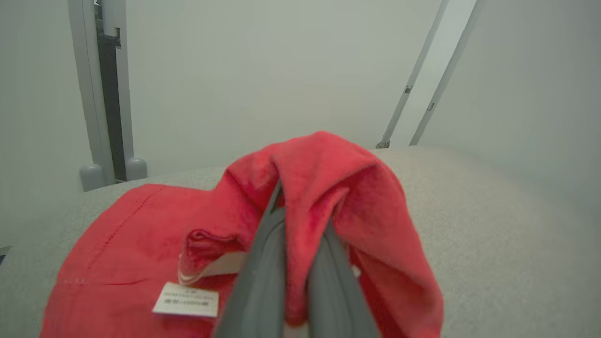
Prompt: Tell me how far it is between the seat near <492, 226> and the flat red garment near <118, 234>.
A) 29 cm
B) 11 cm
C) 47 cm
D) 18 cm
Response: C) 47 cm

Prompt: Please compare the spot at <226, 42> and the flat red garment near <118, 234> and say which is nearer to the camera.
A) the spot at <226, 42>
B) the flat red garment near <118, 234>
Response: B) the flat red garment near <118, 234>

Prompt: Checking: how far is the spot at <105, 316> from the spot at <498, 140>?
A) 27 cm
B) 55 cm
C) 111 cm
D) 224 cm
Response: C) 111 cm

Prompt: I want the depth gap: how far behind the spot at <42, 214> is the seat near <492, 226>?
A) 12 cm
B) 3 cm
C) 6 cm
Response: A) 12 cm

